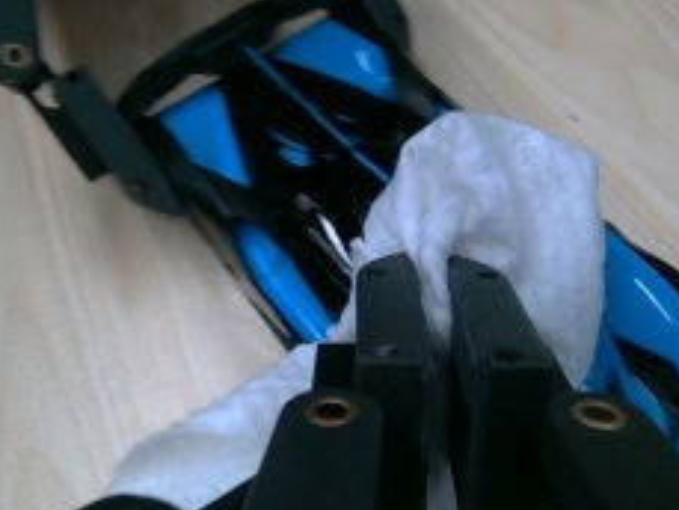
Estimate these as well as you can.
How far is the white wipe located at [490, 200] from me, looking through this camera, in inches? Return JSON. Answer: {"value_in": 3.7}
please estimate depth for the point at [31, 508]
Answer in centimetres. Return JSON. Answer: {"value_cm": 13.6}
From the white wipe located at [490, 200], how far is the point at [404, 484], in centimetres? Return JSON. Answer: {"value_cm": 4.3}
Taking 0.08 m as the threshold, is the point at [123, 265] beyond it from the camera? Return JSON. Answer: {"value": true}
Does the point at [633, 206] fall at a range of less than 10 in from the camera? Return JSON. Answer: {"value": true}
